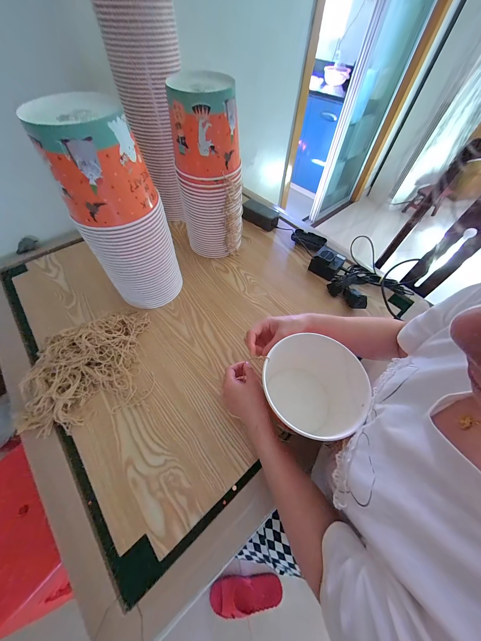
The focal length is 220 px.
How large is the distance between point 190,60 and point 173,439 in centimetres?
119.3

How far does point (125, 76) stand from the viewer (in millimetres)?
519

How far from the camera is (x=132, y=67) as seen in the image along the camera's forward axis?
19.78 inches

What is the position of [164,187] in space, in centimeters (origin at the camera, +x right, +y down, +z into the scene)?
(-25.8, -45.2, 73.5)

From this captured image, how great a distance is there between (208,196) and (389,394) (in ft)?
1.75

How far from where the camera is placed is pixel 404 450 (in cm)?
22.3

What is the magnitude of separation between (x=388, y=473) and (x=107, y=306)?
25.69 inches

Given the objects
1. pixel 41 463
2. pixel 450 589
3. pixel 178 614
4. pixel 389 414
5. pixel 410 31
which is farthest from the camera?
pixel 410 31

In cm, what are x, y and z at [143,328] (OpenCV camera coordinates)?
(-23.7, 2.0, 53.3)

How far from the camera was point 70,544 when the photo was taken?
0.33 m

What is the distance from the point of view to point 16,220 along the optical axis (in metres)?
0.66

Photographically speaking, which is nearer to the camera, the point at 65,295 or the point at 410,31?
the point at 65,295

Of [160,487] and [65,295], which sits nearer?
[160,487]

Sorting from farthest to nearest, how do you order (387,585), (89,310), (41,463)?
(89,310) > (41,463) > (387,585)

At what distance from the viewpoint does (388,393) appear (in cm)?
28.9

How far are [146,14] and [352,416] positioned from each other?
0.91 meters

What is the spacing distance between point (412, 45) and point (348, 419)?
7.796 ft

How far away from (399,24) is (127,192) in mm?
1952

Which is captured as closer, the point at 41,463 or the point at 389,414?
the point at 389,414

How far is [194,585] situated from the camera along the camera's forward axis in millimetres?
315

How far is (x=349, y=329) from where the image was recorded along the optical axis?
435 millimetres

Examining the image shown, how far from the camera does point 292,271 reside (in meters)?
0.66

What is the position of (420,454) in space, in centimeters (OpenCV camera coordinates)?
(17.3, 12.8, 20.9)
